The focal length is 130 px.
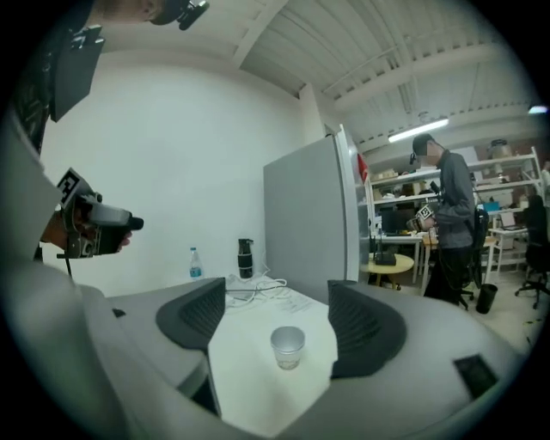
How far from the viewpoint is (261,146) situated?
3.275ft

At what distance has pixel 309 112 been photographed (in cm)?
128.3

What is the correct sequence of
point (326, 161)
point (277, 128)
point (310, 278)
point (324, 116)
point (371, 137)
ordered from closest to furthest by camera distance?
point (326, 161) < point (310, 278) < point (277, 128) < point (324, 116) < point (371, 137)

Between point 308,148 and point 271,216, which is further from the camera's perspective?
point 271,216

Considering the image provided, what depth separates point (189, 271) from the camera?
0.643 m

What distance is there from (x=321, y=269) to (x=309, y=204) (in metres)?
0.314

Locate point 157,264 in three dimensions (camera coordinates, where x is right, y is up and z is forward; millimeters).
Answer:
(-645, -257, 549)

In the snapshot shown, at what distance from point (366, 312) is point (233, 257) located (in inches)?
33.40

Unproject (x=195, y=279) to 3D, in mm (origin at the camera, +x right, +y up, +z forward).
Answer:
(-446, -350, 625)

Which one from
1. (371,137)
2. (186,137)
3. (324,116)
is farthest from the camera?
(371,137)

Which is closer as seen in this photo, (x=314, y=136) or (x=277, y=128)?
(x=277, y=128)

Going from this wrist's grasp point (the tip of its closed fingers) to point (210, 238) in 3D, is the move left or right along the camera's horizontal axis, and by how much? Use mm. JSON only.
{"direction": "left", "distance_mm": 380}

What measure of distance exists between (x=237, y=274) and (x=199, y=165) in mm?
753

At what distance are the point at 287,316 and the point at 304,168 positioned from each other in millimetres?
669

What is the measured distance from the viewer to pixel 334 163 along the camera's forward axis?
0.521 m

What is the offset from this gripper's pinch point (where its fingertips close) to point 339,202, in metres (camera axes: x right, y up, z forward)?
(0.280, 0.118, 0.409)

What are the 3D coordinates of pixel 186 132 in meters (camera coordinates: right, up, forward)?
(-0.583, 0.566, 0.674)

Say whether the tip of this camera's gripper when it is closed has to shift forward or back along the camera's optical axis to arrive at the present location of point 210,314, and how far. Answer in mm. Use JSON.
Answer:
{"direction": "back", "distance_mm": 45}

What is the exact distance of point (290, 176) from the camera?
697 mm

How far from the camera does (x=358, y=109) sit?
5.193 feet

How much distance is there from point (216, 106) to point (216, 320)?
4.154 feet

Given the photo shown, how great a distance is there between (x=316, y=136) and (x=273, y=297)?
1504 mm

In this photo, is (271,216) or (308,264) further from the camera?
(271,216)

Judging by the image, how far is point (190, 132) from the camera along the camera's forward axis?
0.686 m

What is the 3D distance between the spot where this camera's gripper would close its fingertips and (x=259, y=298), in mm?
543

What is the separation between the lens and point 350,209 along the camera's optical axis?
1.555 feet

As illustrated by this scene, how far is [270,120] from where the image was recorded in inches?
42.29
